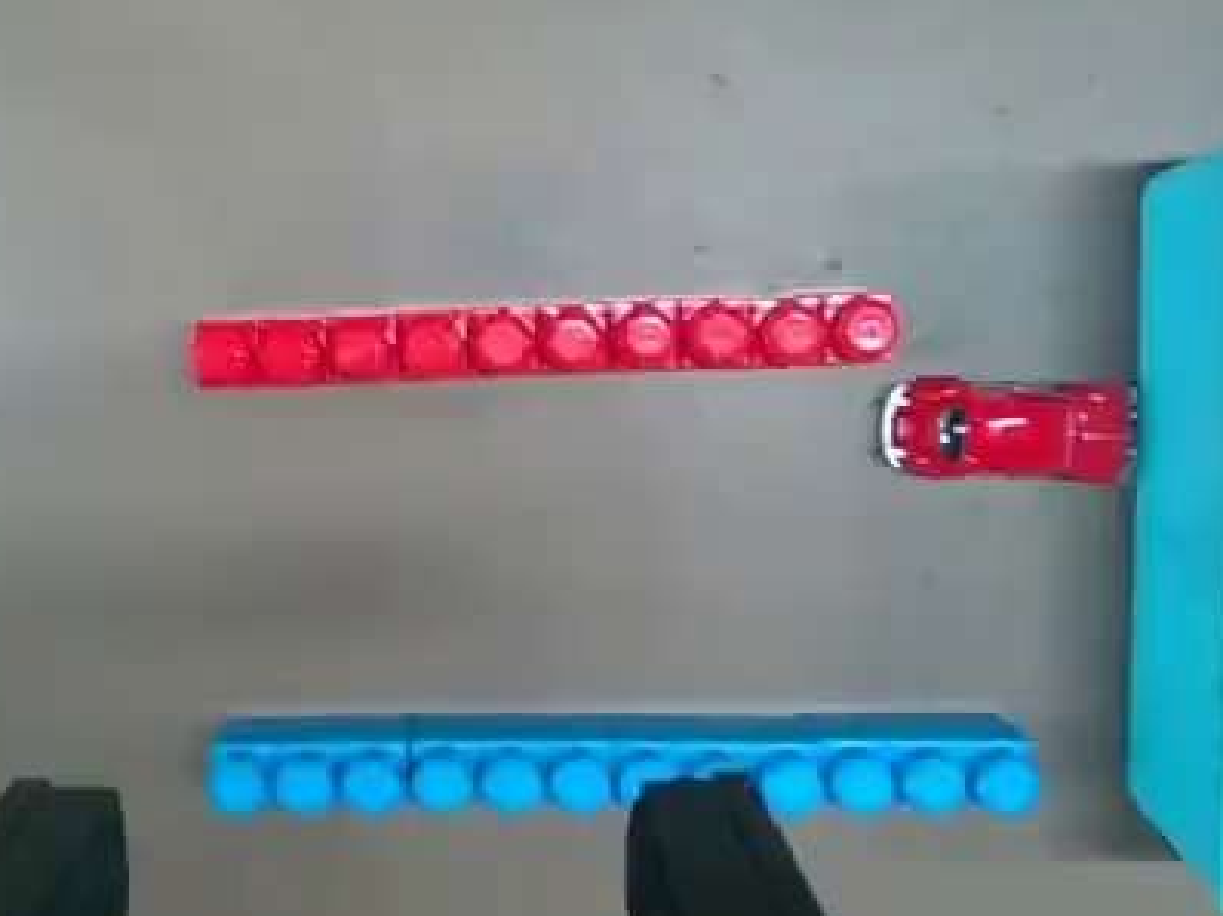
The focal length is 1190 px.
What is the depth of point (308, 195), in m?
0.566
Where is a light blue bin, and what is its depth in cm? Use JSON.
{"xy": [1193, 514], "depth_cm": 49.6}
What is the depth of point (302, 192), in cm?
56.6
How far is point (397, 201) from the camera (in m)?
0.564
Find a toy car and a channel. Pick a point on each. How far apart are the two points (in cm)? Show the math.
Toy car: pixel (1009, 434), depth: about 53.2 cm
Channel: pixel (542, 557), depth: about 57.7 cm
Difference in the image plane: about 21.5 cm
Depth difference = 57.7 - 53.2 = 4.5 cm
Straight-line distance = sqrt(difference in the image plane^2 + depth difference^2) = sqrt(21.5^2 + 4.5^2) = 22.0 cm
